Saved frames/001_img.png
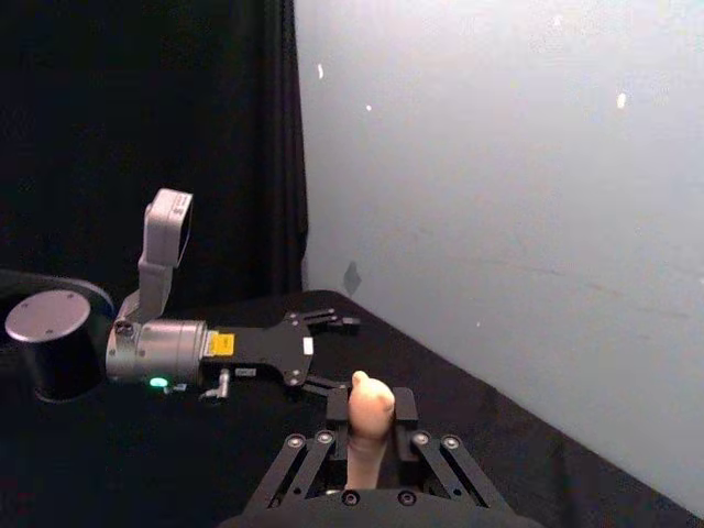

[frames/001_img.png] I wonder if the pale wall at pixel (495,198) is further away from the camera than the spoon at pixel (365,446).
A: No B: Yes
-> B: Yes
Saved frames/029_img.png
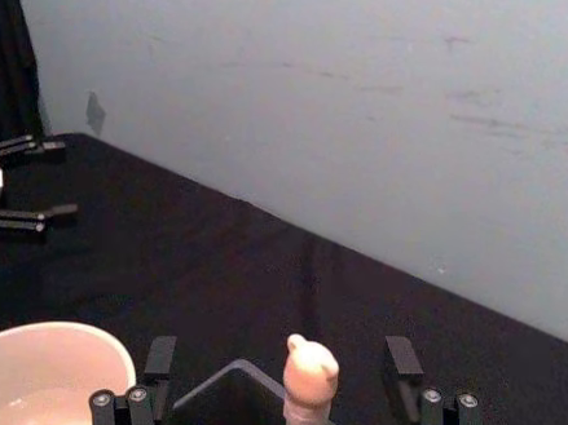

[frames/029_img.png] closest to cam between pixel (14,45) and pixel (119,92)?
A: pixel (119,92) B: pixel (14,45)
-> A: pixel (119,92)
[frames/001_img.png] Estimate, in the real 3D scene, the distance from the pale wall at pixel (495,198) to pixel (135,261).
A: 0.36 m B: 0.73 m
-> B: 0.73 m
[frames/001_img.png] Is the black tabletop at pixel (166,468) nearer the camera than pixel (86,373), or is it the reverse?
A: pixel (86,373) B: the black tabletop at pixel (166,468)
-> A: pixel (86,373)
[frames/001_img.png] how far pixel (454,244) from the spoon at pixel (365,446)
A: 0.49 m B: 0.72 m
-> A: 0.49 m
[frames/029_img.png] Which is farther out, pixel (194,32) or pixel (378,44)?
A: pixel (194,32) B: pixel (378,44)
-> A: pixel (194,32)
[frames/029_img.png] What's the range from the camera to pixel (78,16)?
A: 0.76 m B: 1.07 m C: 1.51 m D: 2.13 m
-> A: 0.76 m
